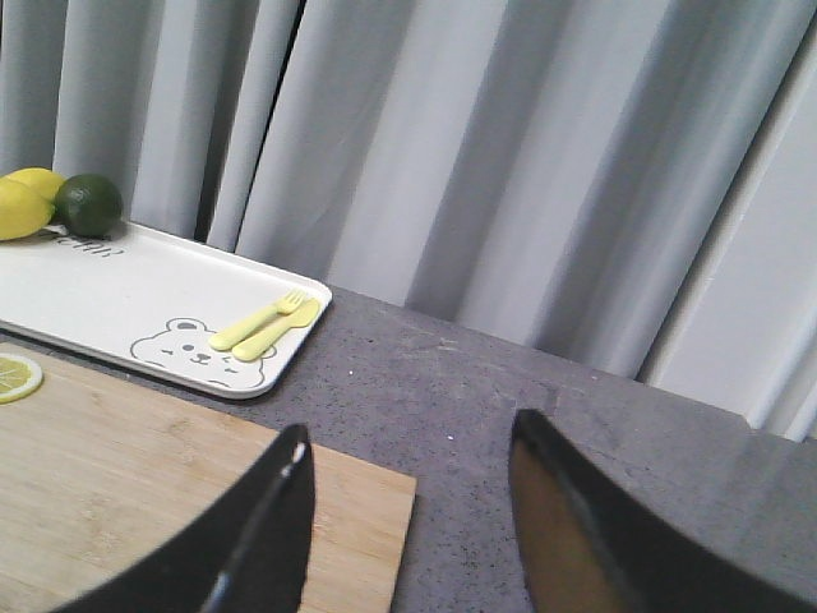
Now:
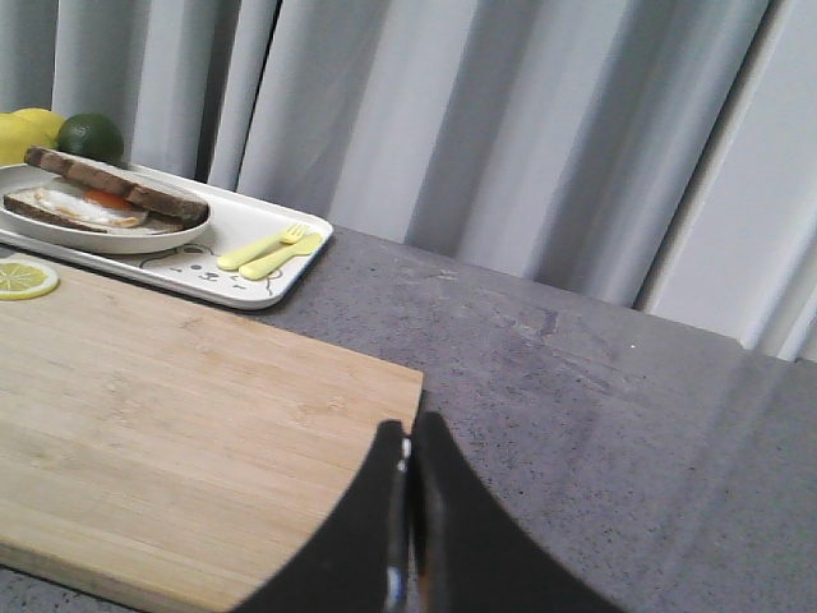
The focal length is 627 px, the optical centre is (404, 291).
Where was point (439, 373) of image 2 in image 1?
[433, 472]
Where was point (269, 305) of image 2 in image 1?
[261, 394]
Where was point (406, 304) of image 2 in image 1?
[403, 384]
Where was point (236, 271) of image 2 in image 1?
[229, 351]
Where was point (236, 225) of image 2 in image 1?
[233, 292]
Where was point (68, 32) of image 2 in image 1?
[71, 90]
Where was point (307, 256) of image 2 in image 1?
[303, 328]
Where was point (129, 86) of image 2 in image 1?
[131, 142]
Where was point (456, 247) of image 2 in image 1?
[457, 313]
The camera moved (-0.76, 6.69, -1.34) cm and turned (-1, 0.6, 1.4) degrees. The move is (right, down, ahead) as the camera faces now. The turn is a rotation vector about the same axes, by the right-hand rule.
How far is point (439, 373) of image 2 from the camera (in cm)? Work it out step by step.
Same point in image 1: (433, 472)
Lens distortion: small
Without the rotation = (433, 472) rotated by (1, -0.6, -1.4) degrees = (431, 459)
Disparity in y = 459 - 373 = 86 px
Pixels from centre = 459 - 291 = 168 px
Depth = (focal length · move down - pixels from centre · move ahead) / disparity = (627 · 6.69 - 168 · (-1.34)) / 86 = (4194.63 - (-225.12)) / 86 = 4419.75 / 86 = 51.4 cm
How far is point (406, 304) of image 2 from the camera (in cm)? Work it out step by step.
Same point in image 1: (403, 384)
Lens distortion: small
Without the rotation = (403, 384) rotated by (1, -0.6, -1.4) degrees = (399, 373)
Disparity in y = 373 - 304 = 69 px
Pixels from centre = 373 - 291 = 82 px
Depth = (focal length · move down - pixels from centre · move ahead) / disparity = (627 · 6.69 - 82 · (-1.34)) / 69 = (4194.63 - (-109.88)) / 69 = 4304.51 / 69 = 62.4 cm
